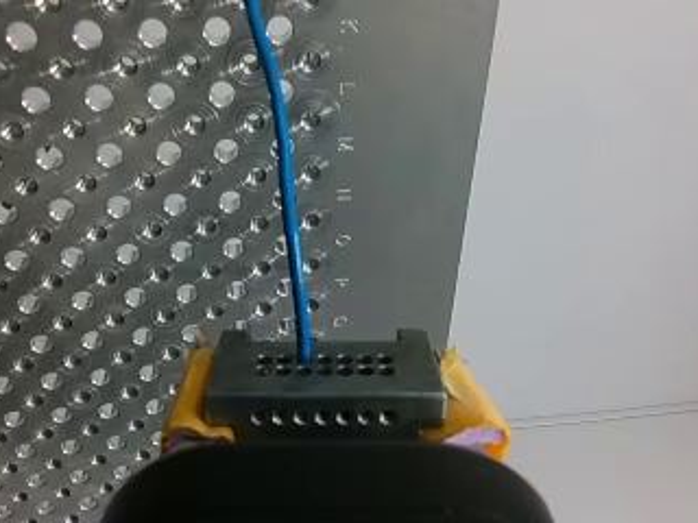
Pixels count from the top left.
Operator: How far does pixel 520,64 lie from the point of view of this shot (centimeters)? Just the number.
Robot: 76.3
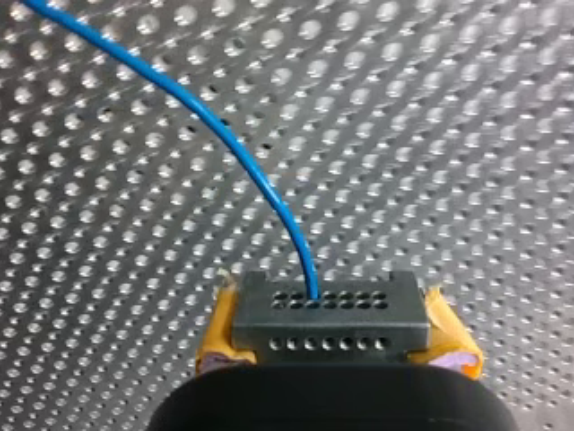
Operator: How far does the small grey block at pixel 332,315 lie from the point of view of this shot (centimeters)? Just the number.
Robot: 10.9
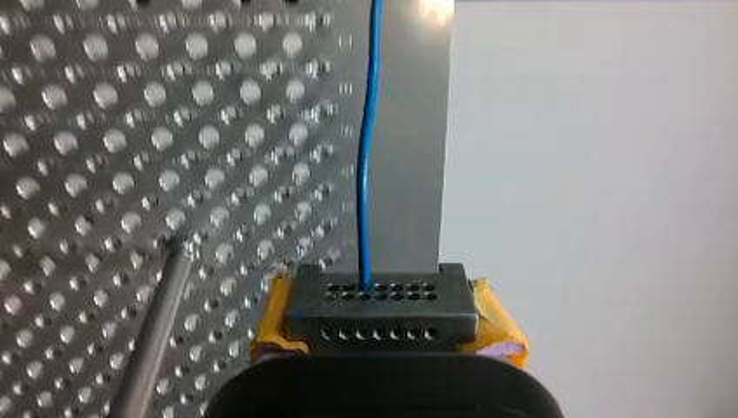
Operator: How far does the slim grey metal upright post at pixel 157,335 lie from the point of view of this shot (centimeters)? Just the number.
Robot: 19.2
